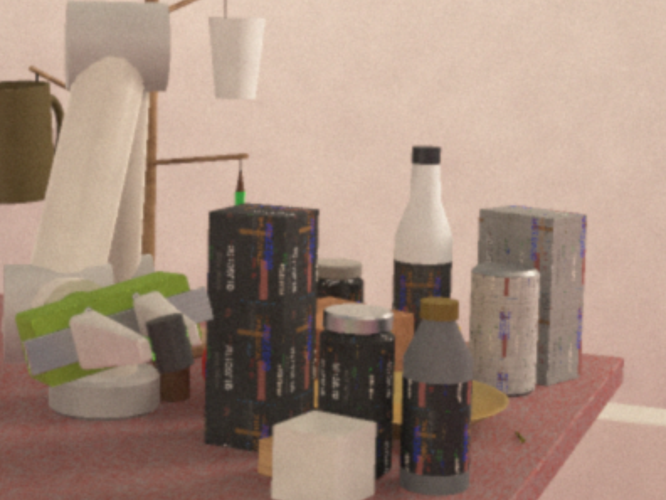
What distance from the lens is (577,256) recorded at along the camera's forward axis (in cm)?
152.1

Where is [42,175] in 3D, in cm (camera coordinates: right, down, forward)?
(-27.9, -7.1, 143.3)

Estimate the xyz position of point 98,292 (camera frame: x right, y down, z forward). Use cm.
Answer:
(-16.3, 2.9, 104.0)

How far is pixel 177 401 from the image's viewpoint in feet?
4.62

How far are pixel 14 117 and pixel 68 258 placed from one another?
29.6cm

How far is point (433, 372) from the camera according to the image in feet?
3.75

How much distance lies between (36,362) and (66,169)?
247 mm

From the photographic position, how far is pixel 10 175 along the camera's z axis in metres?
1.42

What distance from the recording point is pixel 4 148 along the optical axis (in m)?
1.41

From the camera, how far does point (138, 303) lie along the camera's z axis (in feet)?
3.27

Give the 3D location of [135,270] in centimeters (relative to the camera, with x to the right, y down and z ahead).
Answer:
(-17.6, 1.8, 133.8)

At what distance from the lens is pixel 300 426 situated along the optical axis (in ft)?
3.70

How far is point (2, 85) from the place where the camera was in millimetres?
1467

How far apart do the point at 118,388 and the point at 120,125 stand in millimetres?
254

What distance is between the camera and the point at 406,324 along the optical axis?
149.7 cm
